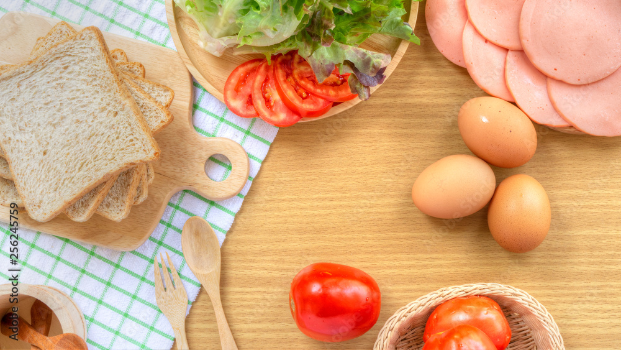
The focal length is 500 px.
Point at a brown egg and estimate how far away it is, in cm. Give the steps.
Pixel: (454, 187)
Opposite edges: (412, 199), (494, 176)
Size in the image = √((494 − 412)² + (199 − 176)²) = 85 px
True size ≈ 5.8 cm
Depth = focal length × true size ÷ size in the image = 500 × 5.8 ÷ 85 = 34.1 cm
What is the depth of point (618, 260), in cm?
37.8
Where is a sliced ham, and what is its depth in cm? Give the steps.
Pixel: (485, 63)
Opposite edges: (466, 23), (509, 101)
Size in the image = √((509 − 466)² + (101 − 23)²) = 89 px
True size ≈ 6.4 cm
Depth = focal length × true size ÷ size in the image = 500 × 6.4 ÷ 89 = 36.0 cm
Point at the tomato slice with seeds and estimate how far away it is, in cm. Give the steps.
Pixel: (325, 87)
Opposite edges: (293, 67), (354, 97)
Size in the image = √((354 − 293)² + (97 − 67)²) = 68 px
True size ≈ 4.7 cm
Depth = focal length × true size ÷ size in the image = 500 × 4.7 ÷ 68 = 34.6 cm
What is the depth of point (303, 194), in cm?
37.8
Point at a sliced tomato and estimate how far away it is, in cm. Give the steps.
Pixel: (271, 99)
Opposite edges: (256, 68), (283, 125)
Size in the image = √((283 − 256)² + (125 − 68)²) = 63 px
True size ≈ 4.4 cm
Depth = focal length × true size ÷ size in the image = 500 × 4.4 ÷ 63 = 34.9 cm
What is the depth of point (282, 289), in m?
0.38
